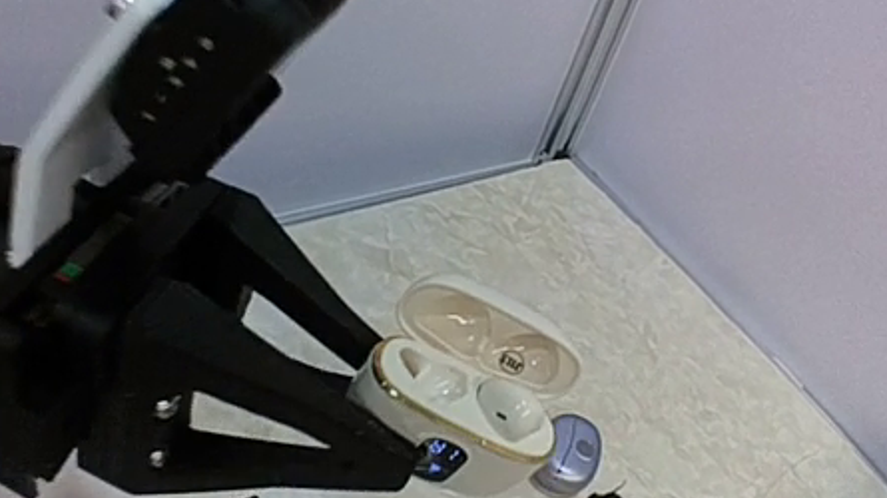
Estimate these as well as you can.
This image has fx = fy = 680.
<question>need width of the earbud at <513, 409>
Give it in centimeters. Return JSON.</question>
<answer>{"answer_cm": 1.2}</answer>
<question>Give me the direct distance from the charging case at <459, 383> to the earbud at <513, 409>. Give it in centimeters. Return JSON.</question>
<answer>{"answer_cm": 1.4}</answer>
